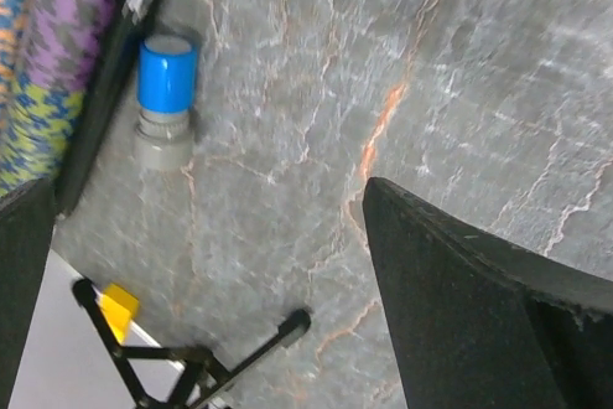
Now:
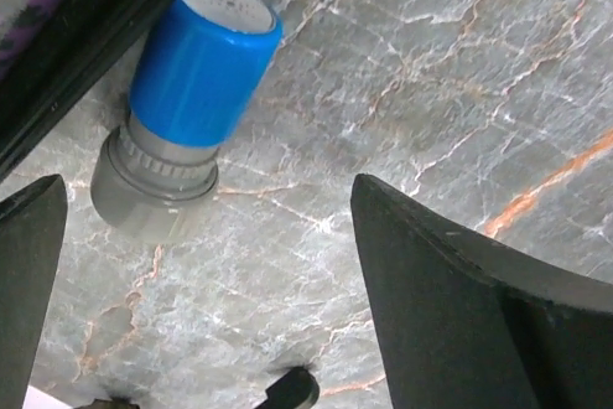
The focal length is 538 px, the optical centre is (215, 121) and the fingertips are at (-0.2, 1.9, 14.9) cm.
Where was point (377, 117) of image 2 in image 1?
[268, 102]
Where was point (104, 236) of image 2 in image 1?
[163, 197]
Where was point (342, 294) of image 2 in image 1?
[301, 235]
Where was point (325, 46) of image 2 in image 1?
[230, 65]
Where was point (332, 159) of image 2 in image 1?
[257, 131]
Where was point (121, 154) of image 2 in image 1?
[141, 125]
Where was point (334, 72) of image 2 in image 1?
[239, 78]
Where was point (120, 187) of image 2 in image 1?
[147, 146]
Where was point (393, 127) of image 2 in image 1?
[278, 107]
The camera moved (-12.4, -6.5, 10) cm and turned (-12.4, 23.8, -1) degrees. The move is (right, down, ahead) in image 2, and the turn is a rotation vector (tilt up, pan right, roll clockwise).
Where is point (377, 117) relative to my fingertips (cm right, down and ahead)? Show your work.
In image 1: (268, 102)
Lens distortion: small
Without the rotation = (268, 102) rotated by (12.4, -23.8, 1) degrees = (37, -24)
Parallax in x = 37 - 377 = -340 px
Pixels from centre = 37 - 215 = -178 px
Depth = (focal length × move right - pixels from centre × move ahead) / parallax = (538 × (-12.4) - (-178) × 10) / (-340) = (-6671.2 - (-1780)) / (-340) = -4891.2 / (-340) = 14.4 cm
Right of the camera = (x - centre x) × depth / focal length = (377 - 215) × 14.4 / 538 = 4.3 cm
Down from the camera = (y - centre y) × depth / focal length = (117 - 121) × 14.4 / 538 = -0.1 cm
From the fingertips = (right, down, depth) - fingertips = (4.3, -0.1, 14.4) - (-0.2, 1.9, 14.9) = (4.5, -2.0, -0.5) cm
Would the fingertips close on that exact spot? maybe
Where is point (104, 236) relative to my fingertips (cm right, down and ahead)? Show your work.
In image 1: (163, 197)
Lens distortion: small
Without the rotation = (163, 197) rotated by (12.4, -23.8, 1) degrees = (-87, 77)
Parallax in x = -87 - 104 = -191 px
Pixels from centre = -87 - 215 = -302 px
Depth = (focal length × move right - pixels from centre × move ahead) / parallax = (538 × (-12.4) - (-302) × 10) / (-191) = (-6671.2 - (-3020)) / (-191) = -3651.2 / (-191) = 19.1 cm
Right of the camera = (x - centre x) × depth / focal length = (104 - 215) × 19.1 / 538 = -3.9 cm
Down from the camera = (y - centre y) × depth / focal length = (236 - 121) × 19.1 / 538 = 4.1 cm
From the fingertips = (right, down, depth) - fingertips = (-3.9, 4.1, 19.1) - (-0.2, 1.9, 14.9) = (-3.7, 2.2, 4.2) cm
Would the fingertips close on that exact spot? no
